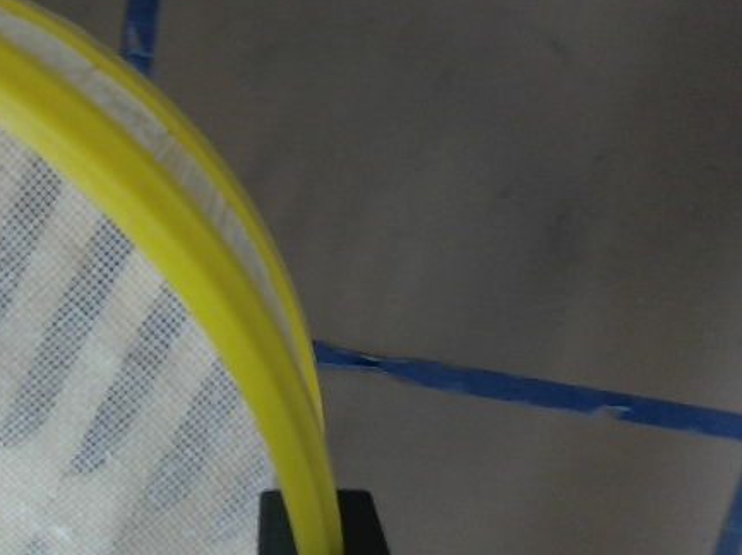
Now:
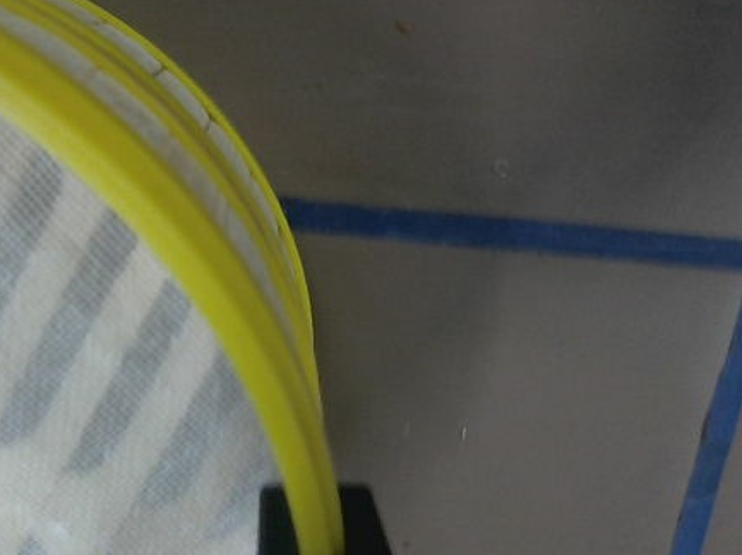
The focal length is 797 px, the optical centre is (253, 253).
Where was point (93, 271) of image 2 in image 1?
moved
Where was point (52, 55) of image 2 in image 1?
moved
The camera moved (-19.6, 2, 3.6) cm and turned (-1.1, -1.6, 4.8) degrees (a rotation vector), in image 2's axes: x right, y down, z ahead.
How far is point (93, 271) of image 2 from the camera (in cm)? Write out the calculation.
In image 1: it moved, so can't triangulate
Depth ≈ 14.3 cm
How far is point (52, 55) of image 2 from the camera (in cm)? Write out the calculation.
In image 1: it moved, so can't triangulate
Depth ≈ 11.1 cm
